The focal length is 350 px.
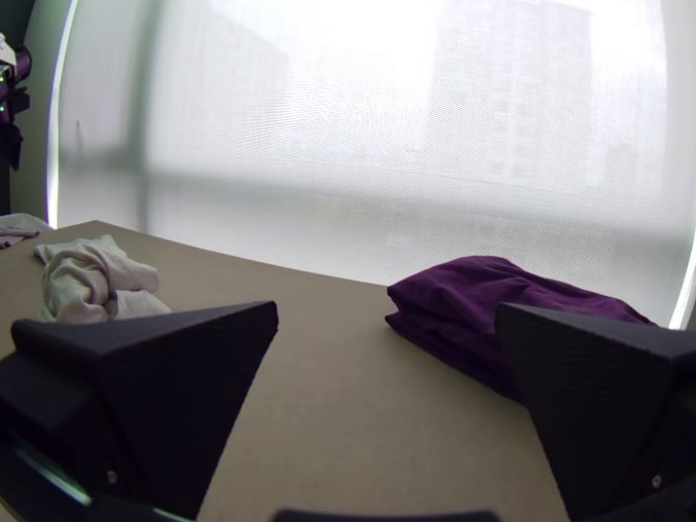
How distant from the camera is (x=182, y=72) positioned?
673 mm

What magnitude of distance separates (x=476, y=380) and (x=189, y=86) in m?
0.793

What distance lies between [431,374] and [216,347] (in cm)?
30.6

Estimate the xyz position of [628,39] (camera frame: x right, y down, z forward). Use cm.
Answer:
(52.2, -40.8, 40.5)

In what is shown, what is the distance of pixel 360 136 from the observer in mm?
607

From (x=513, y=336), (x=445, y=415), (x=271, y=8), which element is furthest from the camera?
(x=271, y=8)

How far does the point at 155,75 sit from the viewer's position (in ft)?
2.282

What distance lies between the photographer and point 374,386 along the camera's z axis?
1.067ft

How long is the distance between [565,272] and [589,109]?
12.17 inches

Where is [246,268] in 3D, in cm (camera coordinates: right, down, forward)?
(-17.9, 1.6, 60.6)

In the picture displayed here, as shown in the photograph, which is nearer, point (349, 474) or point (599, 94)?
point (349, 474)

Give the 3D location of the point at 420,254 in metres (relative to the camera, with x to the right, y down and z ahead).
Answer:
(0.132, -0.011, 0.633)

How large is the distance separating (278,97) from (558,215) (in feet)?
1.892

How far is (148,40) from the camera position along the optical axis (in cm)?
67.8

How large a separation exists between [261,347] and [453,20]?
63.9 centimetres

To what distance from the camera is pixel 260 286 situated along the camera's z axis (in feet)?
1.769

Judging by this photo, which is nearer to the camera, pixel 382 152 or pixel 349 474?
pixel 349 474

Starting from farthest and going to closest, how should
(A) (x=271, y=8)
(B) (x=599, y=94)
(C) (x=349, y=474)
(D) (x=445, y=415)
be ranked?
(A) (x=271, y=8), (B) (x=599, y=94), (D) (x=445, y=415), (C) (x=349, y=474)

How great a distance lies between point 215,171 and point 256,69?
0.232 m

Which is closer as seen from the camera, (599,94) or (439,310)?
(439,310)

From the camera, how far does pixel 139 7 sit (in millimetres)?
663

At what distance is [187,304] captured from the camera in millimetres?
434

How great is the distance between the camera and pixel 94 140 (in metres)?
0.806
